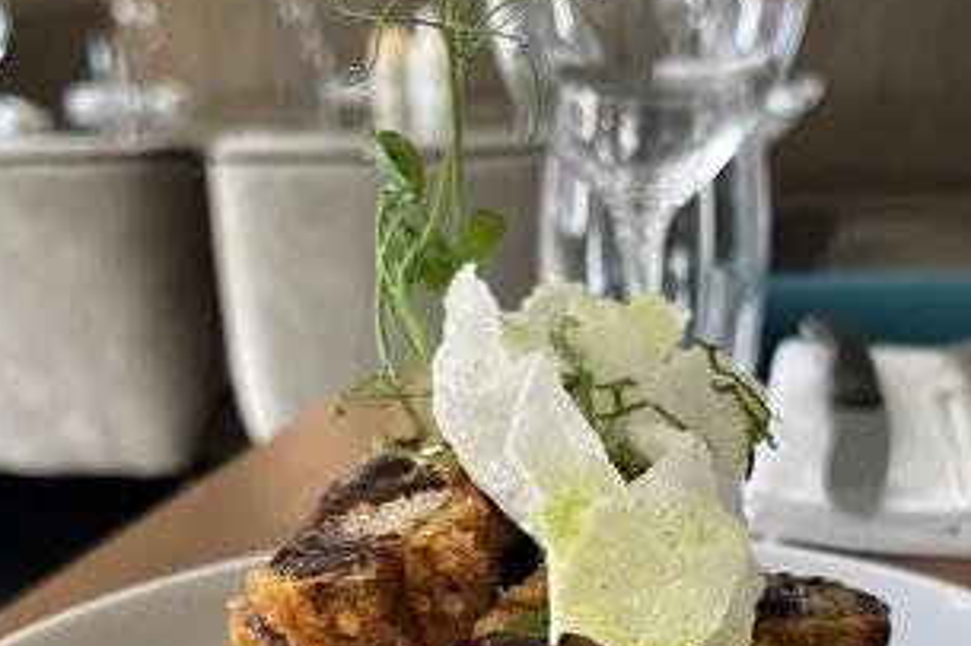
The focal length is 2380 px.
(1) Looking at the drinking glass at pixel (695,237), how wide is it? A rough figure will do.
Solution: about 8 cm
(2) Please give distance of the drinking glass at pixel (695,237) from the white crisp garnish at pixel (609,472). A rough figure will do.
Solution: about 47 cm
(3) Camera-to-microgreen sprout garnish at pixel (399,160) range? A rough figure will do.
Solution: about 43 cm
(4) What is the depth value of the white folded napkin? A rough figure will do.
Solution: about 64 cm
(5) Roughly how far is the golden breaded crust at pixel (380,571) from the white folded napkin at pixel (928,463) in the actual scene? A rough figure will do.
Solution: about 27 cm
